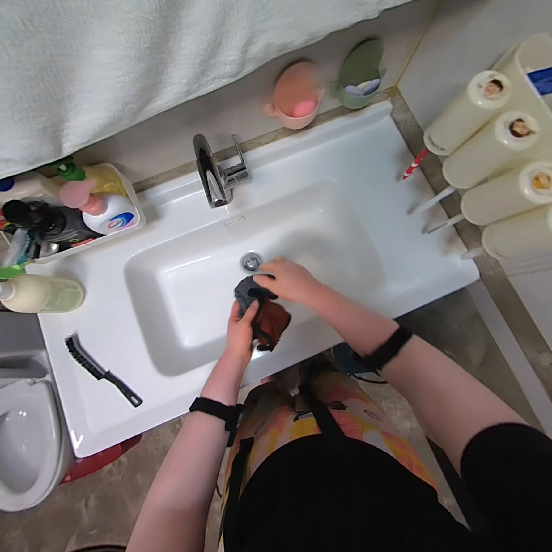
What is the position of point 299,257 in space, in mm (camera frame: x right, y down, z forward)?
(78, -61, 762)

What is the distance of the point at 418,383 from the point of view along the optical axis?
315mm

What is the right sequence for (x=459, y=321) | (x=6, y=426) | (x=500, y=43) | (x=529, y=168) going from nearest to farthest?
(x=529, y=168) < (x=500, y=43) < (x=459, y=321) < (x=6, y=426)

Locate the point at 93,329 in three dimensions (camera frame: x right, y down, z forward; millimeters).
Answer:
(-452, 133, 581)

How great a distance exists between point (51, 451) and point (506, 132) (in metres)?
1.63

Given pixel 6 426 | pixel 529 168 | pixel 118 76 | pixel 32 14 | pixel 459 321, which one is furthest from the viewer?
pixel 6 426

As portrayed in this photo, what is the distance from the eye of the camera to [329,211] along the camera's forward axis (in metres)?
0.69

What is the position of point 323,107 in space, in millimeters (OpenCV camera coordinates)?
(114, -405, 562)

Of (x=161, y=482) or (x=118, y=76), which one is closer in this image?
(x=118, y=76)

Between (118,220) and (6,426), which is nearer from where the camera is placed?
(118,220)

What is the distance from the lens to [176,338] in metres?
0.66

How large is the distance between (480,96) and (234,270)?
2.138 ft

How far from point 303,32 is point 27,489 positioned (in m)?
1.67

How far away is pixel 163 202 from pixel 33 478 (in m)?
1.24

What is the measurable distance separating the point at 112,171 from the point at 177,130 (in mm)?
167

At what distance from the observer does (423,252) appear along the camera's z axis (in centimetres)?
61.8

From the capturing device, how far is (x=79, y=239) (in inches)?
18.51

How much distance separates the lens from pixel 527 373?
56.5 cm

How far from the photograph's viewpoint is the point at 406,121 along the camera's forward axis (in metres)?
0.62

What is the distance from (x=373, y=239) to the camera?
2.074ft

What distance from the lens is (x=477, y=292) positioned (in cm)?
61.3

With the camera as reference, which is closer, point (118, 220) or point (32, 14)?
point (32, 14)

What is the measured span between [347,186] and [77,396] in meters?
0.84
